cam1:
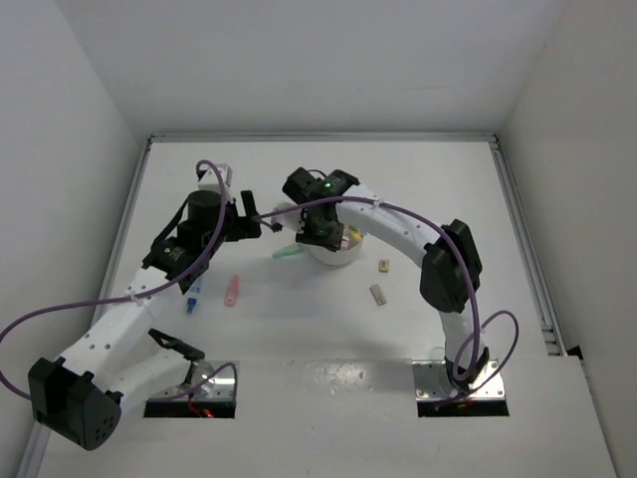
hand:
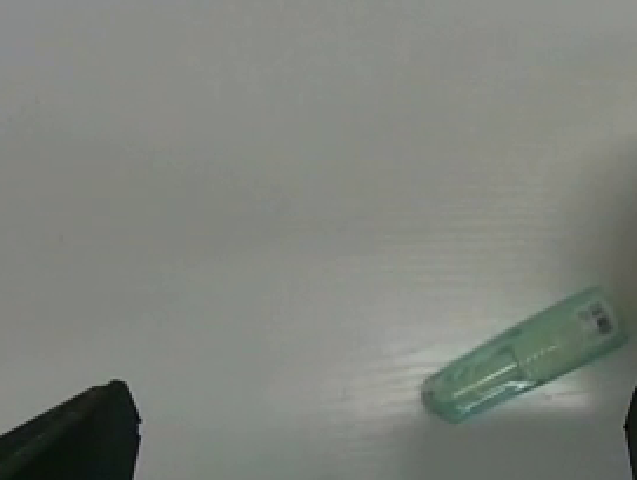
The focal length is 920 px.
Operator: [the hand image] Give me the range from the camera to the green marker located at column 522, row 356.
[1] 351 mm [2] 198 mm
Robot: 1
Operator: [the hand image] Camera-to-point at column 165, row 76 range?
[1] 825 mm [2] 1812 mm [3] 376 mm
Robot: 3
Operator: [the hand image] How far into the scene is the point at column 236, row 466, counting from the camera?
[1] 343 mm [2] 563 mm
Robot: 1
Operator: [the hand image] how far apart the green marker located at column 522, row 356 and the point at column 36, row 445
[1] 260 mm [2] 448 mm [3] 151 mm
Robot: 1
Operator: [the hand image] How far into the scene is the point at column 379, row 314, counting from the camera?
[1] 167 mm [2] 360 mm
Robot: 2
